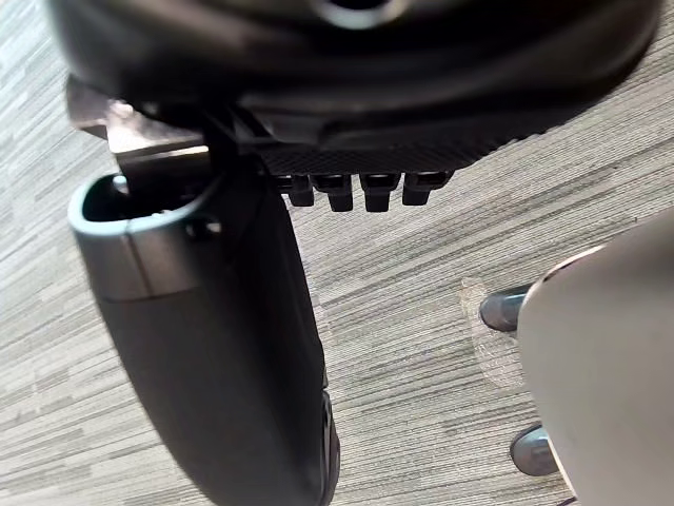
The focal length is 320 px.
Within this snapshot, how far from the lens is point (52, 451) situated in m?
0.885

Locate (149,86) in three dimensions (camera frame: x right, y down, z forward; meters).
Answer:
(-0.026, -0.022, 0.042)

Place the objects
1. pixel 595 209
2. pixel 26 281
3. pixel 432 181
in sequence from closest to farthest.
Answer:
pixel 432 181 < pixel 595 209 < pixel 26 281

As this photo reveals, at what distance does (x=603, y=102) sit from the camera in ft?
1.735

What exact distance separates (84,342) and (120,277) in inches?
43.66

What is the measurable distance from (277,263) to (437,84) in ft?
0.132

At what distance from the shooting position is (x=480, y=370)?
55.7 centimetres

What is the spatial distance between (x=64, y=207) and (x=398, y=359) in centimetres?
108.4

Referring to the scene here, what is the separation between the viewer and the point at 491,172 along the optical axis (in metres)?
0.576

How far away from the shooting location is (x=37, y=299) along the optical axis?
0.970 m

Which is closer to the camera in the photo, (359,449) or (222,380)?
(222,380)

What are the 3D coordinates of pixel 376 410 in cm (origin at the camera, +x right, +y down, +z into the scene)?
(6.1, 29.1, 60.9)

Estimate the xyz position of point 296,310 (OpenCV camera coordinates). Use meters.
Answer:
(-0.010, 0.011, 0.067)

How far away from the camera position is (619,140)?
1.695ft

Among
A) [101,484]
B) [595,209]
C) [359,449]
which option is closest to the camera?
[595,209]

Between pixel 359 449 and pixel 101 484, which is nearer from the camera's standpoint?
pixel 359 449

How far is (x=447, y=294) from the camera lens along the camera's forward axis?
58.4 cm

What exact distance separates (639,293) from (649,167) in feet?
1.698

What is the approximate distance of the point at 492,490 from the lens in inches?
21.14

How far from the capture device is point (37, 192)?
1.026m

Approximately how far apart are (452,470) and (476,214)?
454 millimetres

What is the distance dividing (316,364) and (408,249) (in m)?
0.551

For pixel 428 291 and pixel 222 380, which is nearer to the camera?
pixel 222 380
